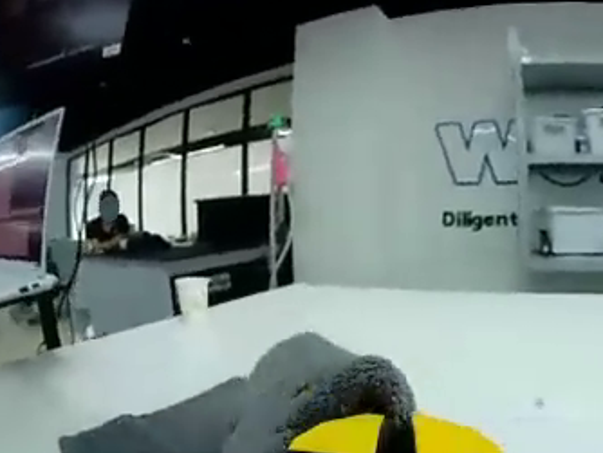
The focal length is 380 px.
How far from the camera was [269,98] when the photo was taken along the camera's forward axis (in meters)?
3.899

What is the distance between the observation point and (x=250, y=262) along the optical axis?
276.4cm

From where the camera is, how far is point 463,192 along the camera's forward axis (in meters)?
2.439

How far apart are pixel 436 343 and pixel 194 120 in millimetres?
4529

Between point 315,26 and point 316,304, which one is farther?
point 315,26

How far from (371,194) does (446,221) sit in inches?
22.71

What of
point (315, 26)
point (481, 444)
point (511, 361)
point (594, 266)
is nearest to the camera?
point (481, 444)

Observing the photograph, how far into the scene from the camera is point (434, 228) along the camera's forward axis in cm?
254.5

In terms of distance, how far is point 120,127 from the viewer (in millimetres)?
5211

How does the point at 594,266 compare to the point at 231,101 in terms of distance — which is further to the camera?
the point at 231,101

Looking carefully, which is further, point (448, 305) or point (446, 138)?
point (446, 138)

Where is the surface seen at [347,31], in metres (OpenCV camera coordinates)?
(0.301, -1.560, 2.765)

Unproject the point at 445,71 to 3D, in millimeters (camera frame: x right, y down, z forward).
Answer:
(989, -1143, 2466)

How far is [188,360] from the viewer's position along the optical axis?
53.5cm

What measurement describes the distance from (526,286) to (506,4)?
6.886 ft

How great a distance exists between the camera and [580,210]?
1.706m

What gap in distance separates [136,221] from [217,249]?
10.160 ft

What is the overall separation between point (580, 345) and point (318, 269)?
2462 millimetres

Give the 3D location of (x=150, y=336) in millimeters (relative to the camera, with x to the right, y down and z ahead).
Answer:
(-290, 198, 658)

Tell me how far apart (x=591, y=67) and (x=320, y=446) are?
231.9 cm

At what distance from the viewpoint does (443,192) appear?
98.78 inches

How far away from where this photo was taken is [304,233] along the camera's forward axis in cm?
292.4

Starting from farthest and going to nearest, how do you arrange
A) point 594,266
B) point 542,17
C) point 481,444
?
1. point 542,17
2. point 594,266
3. point 481,444
